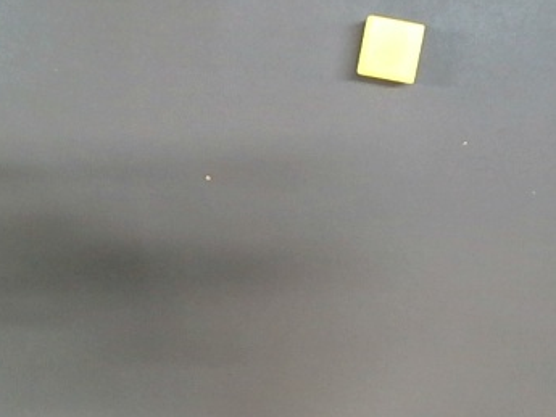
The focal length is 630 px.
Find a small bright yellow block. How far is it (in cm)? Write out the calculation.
Position in the image: (389, 55)
Edges: (384, 80), (396, 20)
Size in pixels = √((396 - 384)² + (80 - 20)²) = 61 px
Actual size ≈ 5.0 cm
Depth = focal length × actual size / size in pixels = 630 × 5.0 / 61 = 51.6 cm
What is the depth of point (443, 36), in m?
0.566
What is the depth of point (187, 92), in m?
0.583
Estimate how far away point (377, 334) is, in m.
0.632
